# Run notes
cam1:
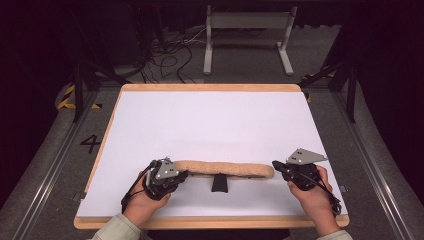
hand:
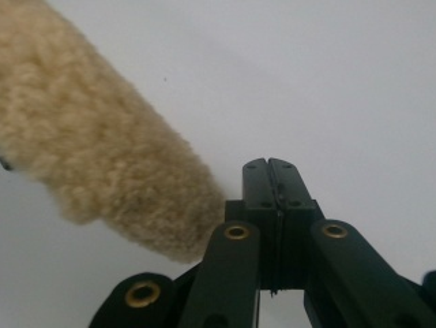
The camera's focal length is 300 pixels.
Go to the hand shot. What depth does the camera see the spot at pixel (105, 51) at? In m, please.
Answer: around 0.247 metres
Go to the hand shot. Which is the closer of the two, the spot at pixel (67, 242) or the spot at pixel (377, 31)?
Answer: the spot at pixel (67, 242)
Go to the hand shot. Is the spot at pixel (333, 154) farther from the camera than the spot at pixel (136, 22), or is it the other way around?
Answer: the spot at pixel (136, 22)
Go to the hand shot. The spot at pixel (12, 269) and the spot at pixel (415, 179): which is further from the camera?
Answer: the spot at pixel (415, 179)
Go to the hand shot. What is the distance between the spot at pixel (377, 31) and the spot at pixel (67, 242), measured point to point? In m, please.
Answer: around 0.326 metres
